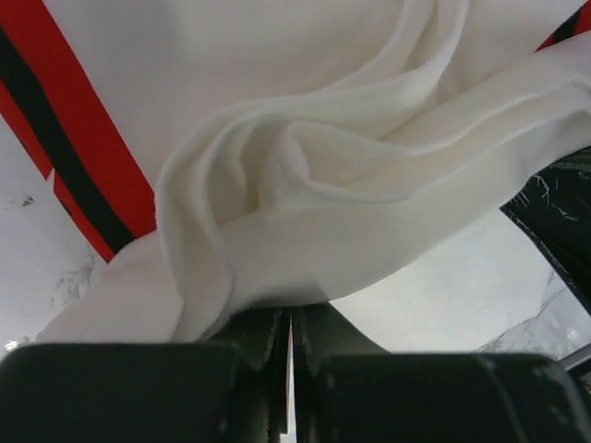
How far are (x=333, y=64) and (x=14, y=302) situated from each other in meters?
0.126

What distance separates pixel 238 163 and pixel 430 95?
60 mm

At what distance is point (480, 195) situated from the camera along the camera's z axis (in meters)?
0.117

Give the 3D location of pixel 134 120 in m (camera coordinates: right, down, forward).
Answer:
(-0.044, -0.028, 0.110)

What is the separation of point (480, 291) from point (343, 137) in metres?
0.159

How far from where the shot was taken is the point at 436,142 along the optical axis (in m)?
0.107

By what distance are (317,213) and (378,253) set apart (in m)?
0.020

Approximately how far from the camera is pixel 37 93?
0.098 meters

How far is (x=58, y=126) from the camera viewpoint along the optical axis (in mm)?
104

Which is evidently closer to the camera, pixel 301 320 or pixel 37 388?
pixel 37 388

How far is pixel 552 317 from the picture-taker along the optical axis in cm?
33.0

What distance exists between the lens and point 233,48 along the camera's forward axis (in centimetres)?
11.0

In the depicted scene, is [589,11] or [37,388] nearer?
[37,388]

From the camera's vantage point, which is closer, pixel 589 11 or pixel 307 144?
pixel 307 144

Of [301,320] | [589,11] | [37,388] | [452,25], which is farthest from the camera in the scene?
[589,11]

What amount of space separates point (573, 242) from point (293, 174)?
9.6cm

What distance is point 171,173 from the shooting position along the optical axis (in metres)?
0.100

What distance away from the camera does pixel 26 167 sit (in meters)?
0.107

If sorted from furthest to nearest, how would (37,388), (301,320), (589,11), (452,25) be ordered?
(589,11)
(452,25)
(301,320)
(37,388)

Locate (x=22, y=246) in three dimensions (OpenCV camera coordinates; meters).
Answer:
(-0.082, 0.007, 0.119)

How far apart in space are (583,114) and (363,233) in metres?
0.076

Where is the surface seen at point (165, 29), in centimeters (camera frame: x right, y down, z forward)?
(-3.3, -4.9, 10.1)

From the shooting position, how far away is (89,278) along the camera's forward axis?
135mm
